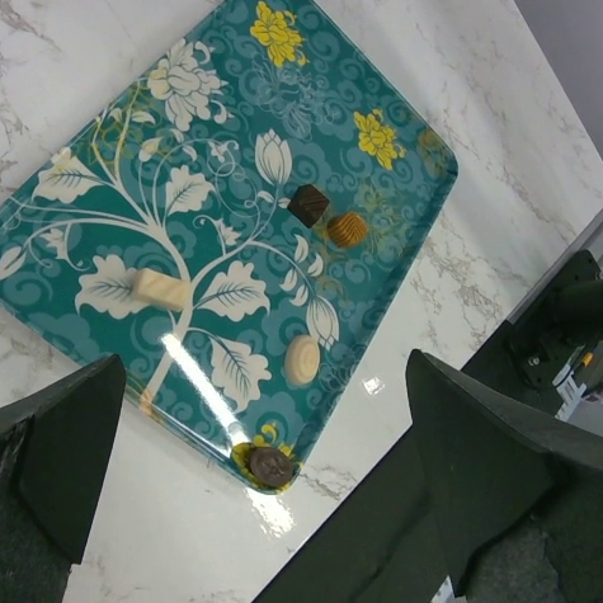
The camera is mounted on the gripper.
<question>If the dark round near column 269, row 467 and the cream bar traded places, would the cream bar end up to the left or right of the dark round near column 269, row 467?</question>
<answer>right</answer>
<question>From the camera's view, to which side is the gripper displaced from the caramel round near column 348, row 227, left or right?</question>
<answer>left</answer>
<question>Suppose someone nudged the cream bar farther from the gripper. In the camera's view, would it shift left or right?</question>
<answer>left</answer>
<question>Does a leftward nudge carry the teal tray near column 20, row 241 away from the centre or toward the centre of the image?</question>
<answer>away from the centre</answer>
